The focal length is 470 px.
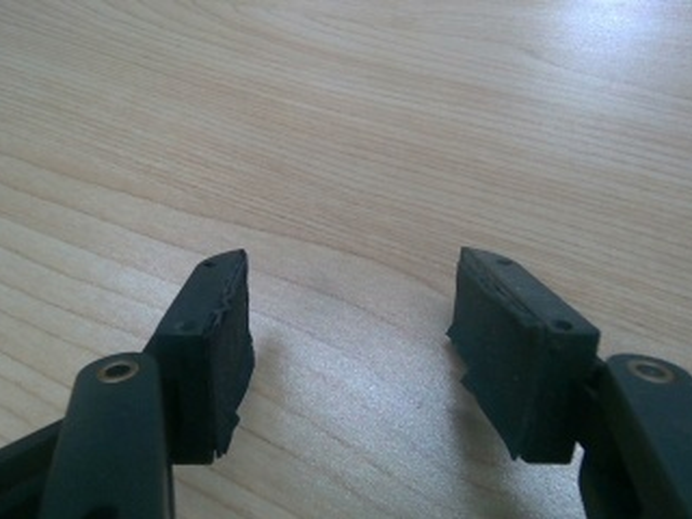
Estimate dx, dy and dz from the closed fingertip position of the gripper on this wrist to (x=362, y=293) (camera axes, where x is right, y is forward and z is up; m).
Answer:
(0.003, 0.009, -0.002)

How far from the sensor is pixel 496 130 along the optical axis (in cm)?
14.9

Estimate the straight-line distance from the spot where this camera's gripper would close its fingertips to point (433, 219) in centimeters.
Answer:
3.5

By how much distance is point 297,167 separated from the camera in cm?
14.6

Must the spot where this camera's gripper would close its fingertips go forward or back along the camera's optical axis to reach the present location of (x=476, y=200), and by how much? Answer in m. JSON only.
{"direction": "forward", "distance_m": 0.023}

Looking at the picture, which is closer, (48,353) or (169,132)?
(48,353)

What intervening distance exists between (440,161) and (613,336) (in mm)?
66

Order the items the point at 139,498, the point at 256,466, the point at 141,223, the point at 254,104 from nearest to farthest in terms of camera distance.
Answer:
the point at 139,498 < the point at 256,466 < the point at 141,223 < the point at 254,104

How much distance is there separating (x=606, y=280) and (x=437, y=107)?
7.4cm

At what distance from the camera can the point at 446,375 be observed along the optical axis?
0.110 meters

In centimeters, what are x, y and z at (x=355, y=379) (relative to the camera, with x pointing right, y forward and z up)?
(0.2, 11.0, -2.8)

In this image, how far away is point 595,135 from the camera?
0.477ft

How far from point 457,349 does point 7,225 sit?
13.8cm

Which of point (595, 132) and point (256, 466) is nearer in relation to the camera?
point (256, 466)

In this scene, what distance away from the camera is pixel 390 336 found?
115 mm

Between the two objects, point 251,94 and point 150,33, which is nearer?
point 251,94

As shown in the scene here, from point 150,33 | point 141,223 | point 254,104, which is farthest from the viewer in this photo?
point 150,33

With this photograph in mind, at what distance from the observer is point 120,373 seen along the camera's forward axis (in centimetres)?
6.1

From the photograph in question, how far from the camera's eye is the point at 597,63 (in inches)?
6.36

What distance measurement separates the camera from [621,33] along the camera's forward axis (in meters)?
0.169

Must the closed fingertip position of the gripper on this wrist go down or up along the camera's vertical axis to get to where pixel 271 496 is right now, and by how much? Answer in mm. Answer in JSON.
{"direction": "down", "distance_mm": 43}

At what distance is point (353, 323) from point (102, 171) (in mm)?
99

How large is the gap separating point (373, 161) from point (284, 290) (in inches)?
1.99

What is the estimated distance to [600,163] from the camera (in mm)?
140

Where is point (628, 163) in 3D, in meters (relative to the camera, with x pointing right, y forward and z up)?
(0.080, 0.139, 0.027)

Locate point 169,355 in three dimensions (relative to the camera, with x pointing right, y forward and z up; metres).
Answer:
(-0.025, 0.064, -0.014)

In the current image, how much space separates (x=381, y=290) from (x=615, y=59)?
0.384 ft
